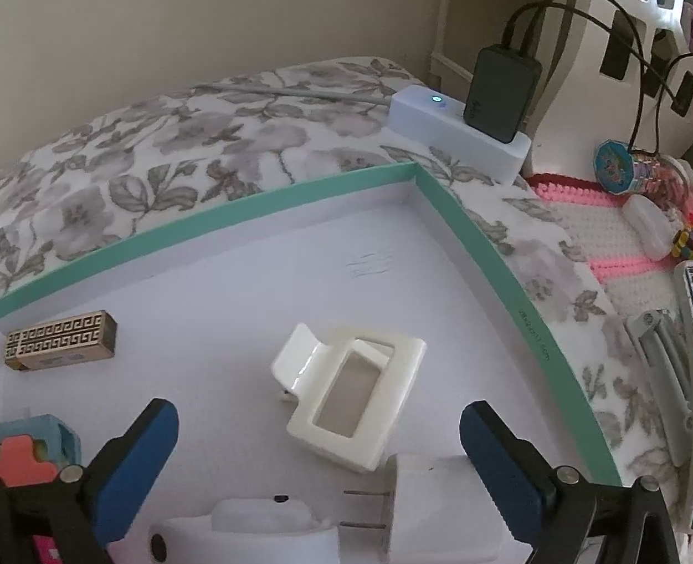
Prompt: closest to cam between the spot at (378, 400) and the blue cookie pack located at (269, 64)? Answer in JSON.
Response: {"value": null}

Prompt: Locate a teal tray with one point. Answer in JSON.
Response: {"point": [500, 268]}

